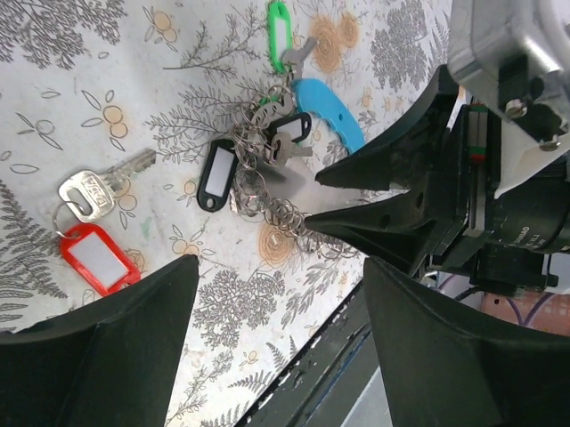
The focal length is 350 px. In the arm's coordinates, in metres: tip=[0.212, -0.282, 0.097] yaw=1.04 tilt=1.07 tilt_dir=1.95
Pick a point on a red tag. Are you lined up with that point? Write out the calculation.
Red tag: pixel (90, 249)
Where the gripper would land, going straight down: (172, 238)
Offset right in the image ≈ -0.046 m
Offset up in the image ≈ 0.000 m
Image right, in the arm's axes = (cos(yaw), sin(yaw)) = (cos(1.04), sin(1.04)) = (0.506, 0.862)
Image up, in the arm's axes = (-sin(yaw), cos(yaw)) = (-0.862, 0.506)
Move = offset right × image right + offset up × image up = -0.046 × (0.506, 0.862) + 0.000 × (-0.862, 0.506) = (-0.023, -0.040) m
Goal = tip + move = (0.212, -0.282) + (-0.023, -0.040) = (0.189, -0.322) m
Length of the move = √((-0.023)² + (-0.040)²) = 0.046 m
Lined up (within 0.02 m)? 0.046 ≥ 0.02, so no
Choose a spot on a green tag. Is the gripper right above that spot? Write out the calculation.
Green tag: pixel (280, 21)
Where the gripper would land, going straight down: (172, 238)
Offset right in the image ≈ 0.088 m
Offset up in the image ≈ 0.150 m
Image right, in the arm's axes = (cos(yaw), sin(yaw)) = (cos(1.04), sin(1.04)) = (0.506, 0.862)
Image up, in the arm's axes = (-sin(yaw), cos(yaw)) = (-0.862, 0.506)
Move = offset right × image right + offset up × image up = 0.088 × (0.506, 0.862) + 0.150 × (-0.862, 0.506) = (-0.085, 0.152) m
Goal = tip + move = (0.212, -0.282) + (-0.085, 0.152) = (0.127, -0.130) m
Length of the move = √((-0.085)² + 0.152²) = 0.174 m
Lined up (within 0.02 m)? 0.174 ≥ 0.02, so no
